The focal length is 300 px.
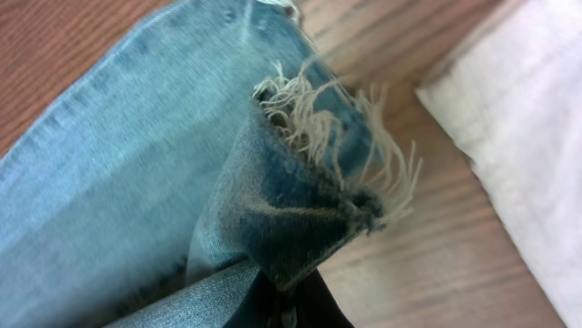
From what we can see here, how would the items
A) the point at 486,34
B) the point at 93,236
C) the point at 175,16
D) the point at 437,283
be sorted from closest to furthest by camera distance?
the point at 486,34 → the point at 175,16 → the point at 437,283 → the point at 93,236

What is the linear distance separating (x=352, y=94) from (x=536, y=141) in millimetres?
91

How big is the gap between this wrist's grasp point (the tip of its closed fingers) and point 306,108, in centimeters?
8.7

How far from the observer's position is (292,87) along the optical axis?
154 mm

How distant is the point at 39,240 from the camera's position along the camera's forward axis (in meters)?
0.22

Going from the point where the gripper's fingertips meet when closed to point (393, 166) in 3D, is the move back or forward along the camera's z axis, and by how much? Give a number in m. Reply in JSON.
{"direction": "forward", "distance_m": 0.063}

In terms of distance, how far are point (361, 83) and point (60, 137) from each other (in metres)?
0.19

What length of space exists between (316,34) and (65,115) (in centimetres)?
16.4

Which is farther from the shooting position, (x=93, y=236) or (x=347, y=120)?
(x=93, y=236)

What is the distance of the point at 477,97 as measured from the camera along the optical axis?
0.14 m

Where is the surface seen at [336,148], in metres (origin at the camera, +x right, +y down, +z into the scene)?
(0.026, -0.008, 0.158)

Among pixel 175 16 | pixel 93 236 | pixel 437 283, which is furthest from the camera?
pixel 93 236

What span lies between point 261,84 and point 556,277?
0.19 meters

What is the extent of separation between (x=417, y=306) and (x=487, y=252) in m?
0.05

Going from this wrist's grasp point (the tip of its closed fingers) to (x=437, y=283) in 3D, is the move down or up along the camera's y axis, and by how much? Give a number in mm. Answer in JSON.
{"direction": "down", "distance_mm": 38}

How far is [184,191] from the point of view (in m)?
0.18

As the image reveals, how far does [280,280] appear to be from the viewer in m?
0.07

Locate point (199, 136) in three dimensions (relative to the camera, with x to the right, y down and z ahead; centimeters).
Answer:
(-5.2, -1.6, 17.3)

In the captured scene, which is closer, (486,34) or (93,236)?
(486,34)

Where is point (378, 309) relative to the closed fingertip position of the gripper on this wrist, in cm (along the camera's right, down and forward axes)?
(5.8, 5.9, 9.4)

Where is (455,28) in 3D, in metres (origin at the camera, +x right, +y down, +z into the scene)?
(0.078, -0.062, 0.136)

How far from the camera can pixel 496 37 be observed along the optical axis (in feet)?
0.44

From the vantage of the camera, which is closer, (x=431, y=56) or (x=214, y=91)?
(x=431, y=56)

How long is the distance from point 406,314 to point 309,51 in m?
0.17

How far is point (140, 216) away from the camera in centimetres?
19.7

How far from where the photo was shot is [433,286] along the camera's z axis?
177 mm

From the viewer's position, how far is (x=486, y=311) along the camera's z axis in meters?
0.17
